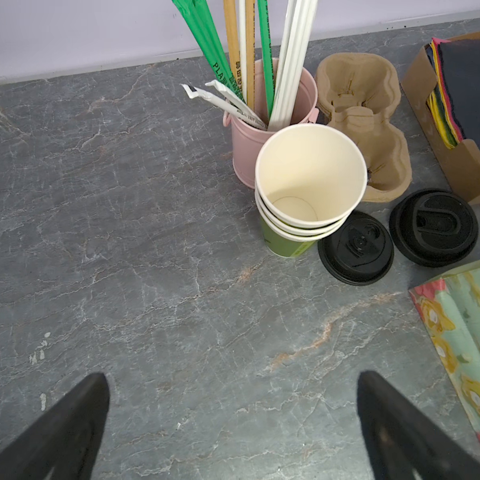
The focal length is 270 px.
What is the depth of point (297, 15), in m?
0.263
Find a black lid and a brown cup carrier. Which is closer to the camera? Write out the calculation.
Black lid: at (356, 252), depth ≈ 32.3 cm
Brown cup carrier: at (359, 87), depth ≈ 39.5 cm
Compare the depths: 32.3 < 39.5
Closer: black lid
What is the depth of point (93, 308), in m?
0.342
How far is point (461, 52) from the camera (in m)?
0.352
